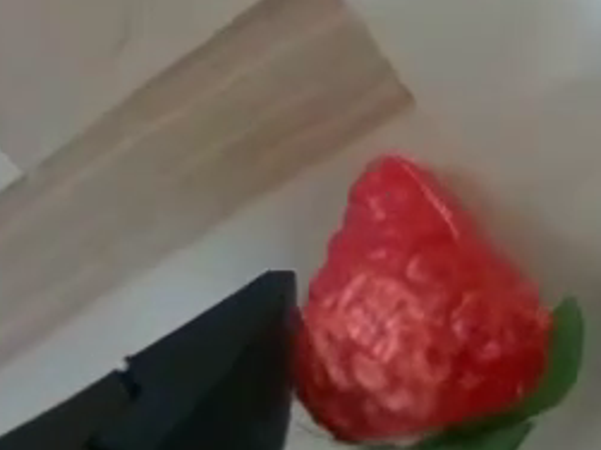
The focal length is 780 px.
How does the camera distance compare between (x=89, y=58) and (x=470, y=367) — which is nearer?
(x=470, y=367)

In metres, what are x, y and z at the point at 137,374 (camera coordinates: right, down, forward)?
(-0.015, 0.014, 0.077)

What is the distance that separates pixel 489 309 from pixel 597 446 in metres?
0.05

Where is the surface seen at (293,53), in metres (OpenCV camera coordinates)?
(-0.001, -0.023, 0.104)

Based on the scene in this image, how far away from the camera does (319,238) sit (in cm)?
11.4

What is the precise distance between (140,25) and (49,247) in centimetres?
3.8

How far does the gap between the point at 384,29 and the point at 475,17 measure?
0.039ft

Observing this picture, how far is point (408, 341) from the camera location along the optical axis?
0.293 feet

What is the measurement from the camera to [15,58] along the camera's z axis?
0.11 meters

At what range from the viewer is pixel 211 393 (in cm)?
7.3

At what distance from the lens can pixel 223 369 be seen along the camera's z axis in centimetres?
7.7

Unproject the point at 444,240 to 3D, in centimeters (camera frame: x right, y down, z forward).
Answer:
(1.8, 0.2, 9.3)

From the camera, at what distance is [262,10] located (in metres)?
0.10

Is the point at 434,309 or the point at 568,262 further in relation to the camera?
the point at 568,262

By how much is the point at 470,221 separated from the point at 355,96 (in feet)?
0.07

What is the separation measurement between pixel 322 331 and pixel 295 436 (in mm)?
41

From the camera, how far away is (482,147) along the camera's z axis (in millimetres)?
104

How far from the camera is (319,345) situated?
0.310ft

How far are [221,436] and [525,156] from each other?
5.6cm

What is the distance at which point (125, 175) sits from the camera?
0.12 m

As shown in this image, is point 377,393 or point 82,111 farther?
point 82,111
